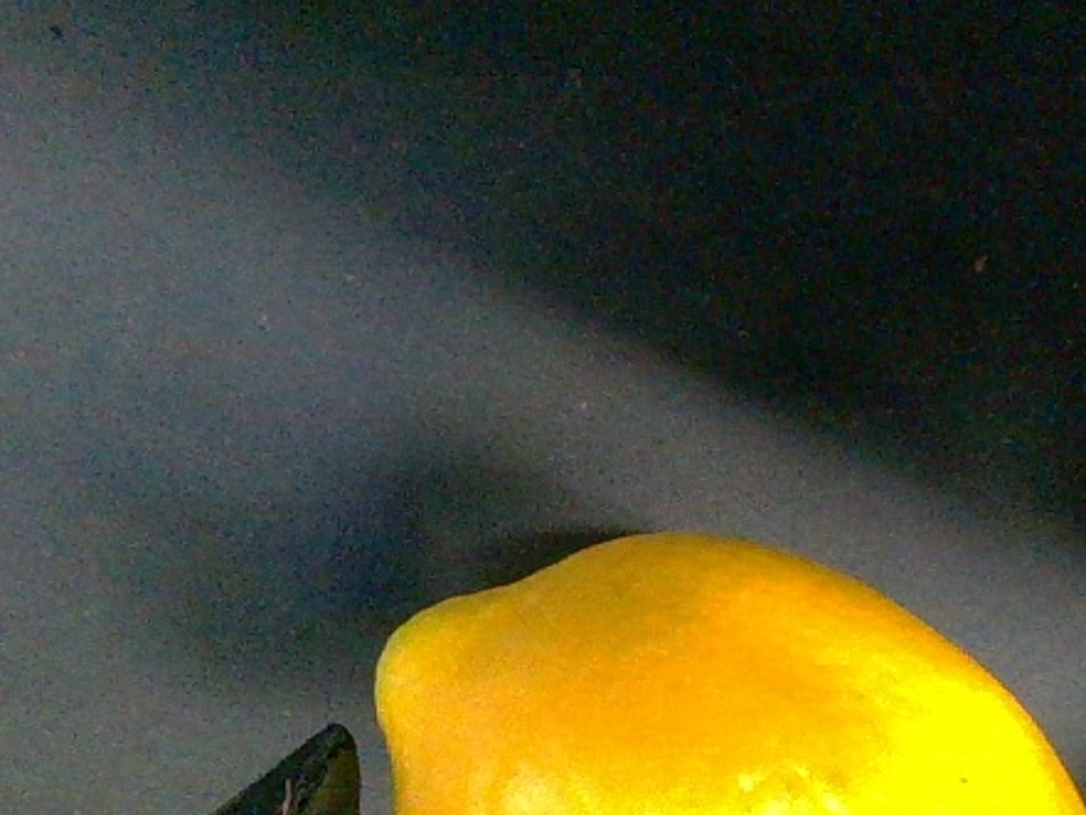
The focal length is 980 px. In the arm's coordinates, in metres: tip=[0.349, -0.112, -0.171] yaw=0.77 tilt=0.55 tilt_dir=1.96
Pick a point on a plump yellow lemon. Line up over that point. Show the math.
Plump yellow lemon: pixel (754, 808)
Spot straight below the gripper: (757, 768)
Gap right in the image ≈ -0.008 m
Gap up in the image ≈ 0.003 m
Image right, in the arm's axes = (cos(yaw), sin(yaw)) = (cos(0.77), sin(0.77)) = (0.718, 0.696)
Image up, in the arm's axes = (-sin(yaw), cos(yaw)) = (-0.696, 0.718)
Move = gap right × image right + gap up × image up = -0.008 × (0.718, 0.696) + 0.003 × (-0.696, 0.718) = (-0.008, -0.003) m
Target = tip + move = (0.349, -0.112) + (-0.008, -0.003) = (0.341, -0.115) m
Length of the move = √((-0.008)² + (-0.003)²) = 0.009 m
Lined up already (within 0.02 m)? 0.009 < 0.02, so yes
